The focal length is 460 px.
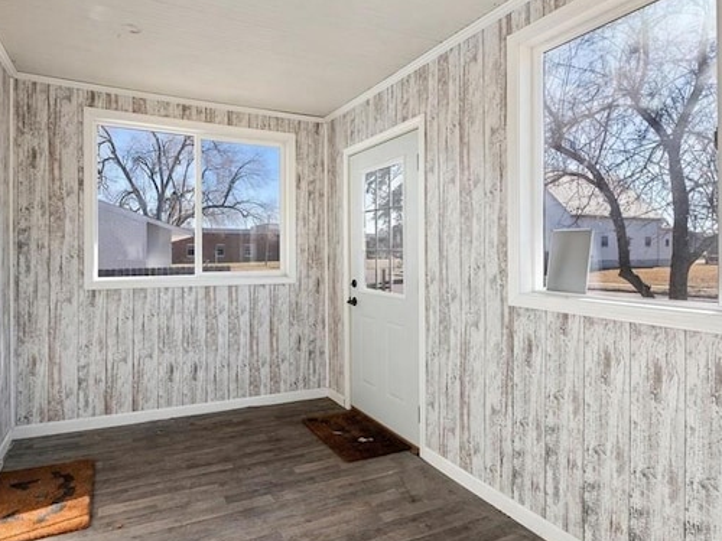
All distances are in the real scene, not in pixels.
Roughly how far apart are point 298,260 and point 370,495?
2.24 metres

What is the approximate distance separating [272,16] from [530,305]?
79.5 inches

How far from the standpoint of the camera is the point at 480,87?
102 inches

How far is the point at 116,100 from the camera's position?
3459 millimetres

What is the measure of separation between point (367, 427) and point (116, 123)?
310cm

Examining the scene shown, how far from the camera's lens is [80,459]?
2.87 meters

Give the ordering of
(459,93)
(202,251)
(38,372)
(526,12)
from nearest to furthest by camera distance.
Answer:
(526,12) → (459,93) → (38,372) → (202,251)

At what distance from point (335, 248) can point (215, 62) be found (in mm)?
1871

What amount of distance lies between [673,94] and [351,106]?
98.6 inches

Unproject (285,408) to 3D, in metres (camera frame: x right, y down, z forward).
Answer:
(-0.67, 1.20, 3.96)

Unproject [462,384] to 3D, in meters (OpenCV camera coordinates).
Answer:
(0.59, 0.67, 2.75)

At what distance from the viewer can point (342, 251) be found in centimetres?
409

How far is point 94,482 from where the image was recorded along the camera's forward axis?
102 inches

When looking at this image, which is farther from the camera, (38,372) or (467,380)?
(38,372)

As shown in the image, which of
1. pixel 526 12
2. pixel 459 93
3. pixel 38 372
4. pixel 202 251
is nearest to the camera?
pixel 526 12

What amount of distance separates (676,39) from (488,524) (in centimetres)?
229

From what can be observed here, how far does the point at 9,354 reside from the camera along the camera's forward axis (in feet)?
9.91

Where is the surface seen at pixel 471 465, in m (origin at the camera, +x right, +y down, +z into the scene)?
(0.62, 1.12, 2.69)

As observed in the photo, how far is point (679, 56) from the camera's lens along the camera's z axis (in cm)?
187

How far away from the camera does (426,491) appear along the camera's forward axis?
264cm

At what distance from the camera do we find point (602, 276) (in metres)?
2.17

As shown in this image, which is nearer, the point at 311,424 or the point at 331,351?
the point at 311,424
